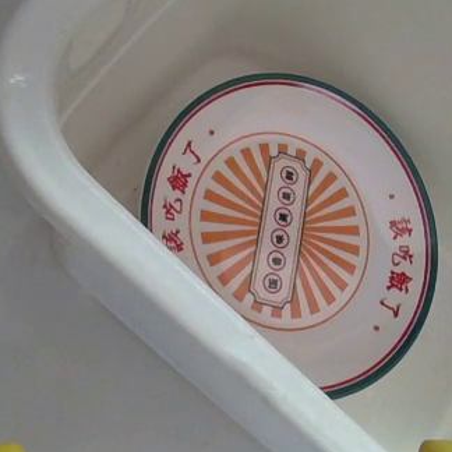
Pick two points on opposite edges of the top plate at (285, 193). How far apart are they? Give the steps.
Real span ≈ 17.7 cm
Edges: (189, 106), (423, 321)
Span in pixels = √((423 − 189)² + (321 − 106)²) = 318 px
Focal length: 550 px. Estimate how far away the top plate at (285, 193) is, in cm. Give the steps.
Distance from the camera = focal length × real span ÷ span in pixels = 550 × 17.7 ÷ 318 = 30.6 cm
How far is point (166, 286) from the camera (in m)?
0.137
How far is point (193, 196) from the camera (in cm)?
28.6
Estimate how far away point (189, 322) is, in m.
0.137
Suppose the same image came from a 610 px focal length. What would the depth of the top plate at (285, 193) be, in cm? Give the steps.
Distance from the camera = focal length × real span ÷ span in pixels = 610 × 17.7 ÷ 318 = 34.0 cm
